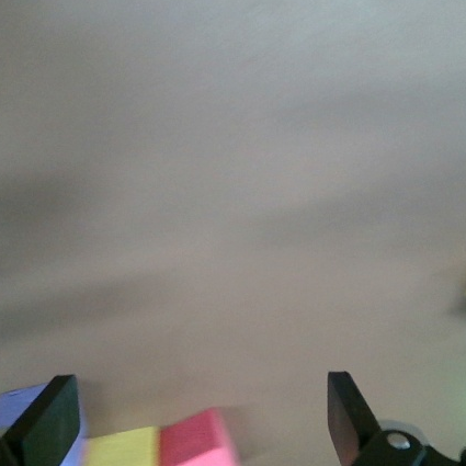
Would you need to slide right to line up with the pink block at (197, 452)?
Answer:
No.
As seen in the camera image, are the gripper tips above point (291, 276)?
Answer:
No.
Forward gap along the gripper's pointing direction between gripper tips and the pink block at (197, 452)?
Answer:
Something like 19.0 cm.
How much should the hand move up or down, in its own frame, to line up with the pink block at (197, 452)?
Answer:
It's 16.4 cm down in the gripper's frame.
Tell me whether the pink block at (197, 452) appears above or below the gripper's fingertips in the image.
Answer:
The pink block at (197, 452) appears below the gripper's fingertips in the image.
